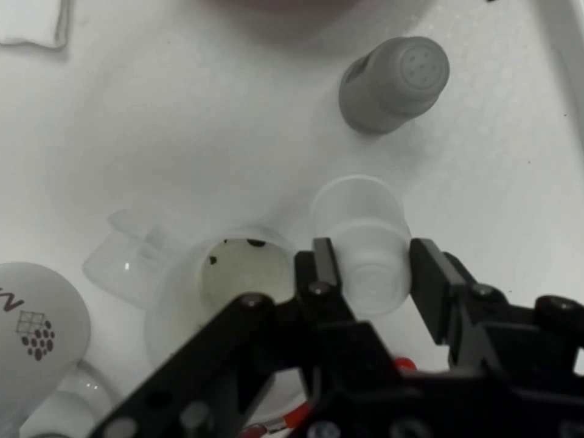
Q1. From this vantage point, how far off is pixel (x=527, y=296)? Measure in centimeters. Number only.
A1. 28.3

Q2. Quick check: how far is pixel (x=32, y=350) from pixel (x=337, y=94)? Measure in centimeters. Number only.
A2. 21.1

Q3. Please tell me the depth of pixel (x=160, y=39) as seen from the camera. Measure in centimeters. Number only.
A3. 25.7

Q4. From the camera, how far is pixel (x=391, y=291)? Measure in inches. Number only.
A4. 6.6

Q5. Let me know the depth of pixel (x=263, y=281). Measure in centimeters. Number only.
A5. 27.6

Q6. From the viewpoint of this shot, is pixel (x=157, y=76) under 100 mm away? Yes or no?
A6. no

